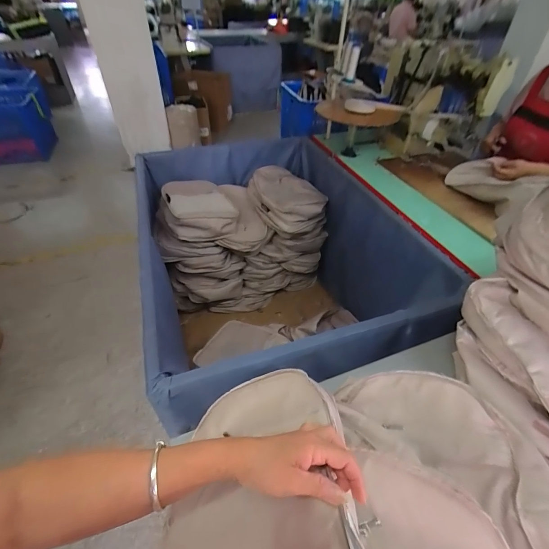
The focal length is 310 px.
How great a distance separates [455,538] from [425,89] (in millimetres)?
1395

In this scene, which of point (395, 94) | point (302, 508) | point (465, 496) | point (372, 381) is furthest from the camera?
point (395, 94)

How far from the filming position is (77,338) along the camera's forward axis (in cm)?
149.7

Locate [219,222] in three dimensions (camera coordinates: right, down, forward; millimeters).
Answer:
(-229, -220, 1318)

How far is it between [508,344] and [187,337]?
1313 mm

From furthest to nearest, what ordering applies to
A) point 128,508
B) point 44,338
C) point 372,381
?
1. point 44,338
2. point 372,381
3. point 128,508

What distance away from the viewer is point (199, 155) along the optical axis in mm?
1455

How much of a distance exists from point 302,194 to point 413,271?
2.193 feet

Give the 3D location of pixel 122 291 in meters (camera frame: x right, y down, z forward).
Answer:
(-0.779, 0.089, 1.608)

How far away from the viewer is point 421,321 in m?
0.764

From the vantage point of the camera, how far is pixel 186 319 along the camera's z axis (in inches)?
61.61

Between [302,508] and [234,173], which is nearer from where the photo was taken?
[302,508]

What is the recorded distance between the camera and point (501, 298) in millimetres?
575

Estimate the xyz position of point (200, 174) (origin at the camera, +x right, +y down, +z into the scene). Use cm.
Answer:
(-36.3, -49.1, 154.0)

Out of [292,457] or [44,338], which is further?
[44,338]

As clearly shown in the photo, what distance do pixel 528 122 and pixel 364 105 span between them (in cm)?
59.7

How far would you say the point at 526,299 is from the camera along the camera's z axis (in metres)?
0.556

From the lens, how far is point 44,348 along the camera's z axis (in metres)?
1.479

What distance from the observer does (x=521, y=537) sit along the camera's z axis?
1.352 ft

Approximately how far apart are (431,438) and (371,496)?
0.171 m

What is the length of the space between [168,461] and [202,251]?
1.115m

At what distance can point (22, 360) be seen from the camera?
56.82 inches

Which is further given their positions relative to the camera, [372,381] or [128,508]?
[372,381]
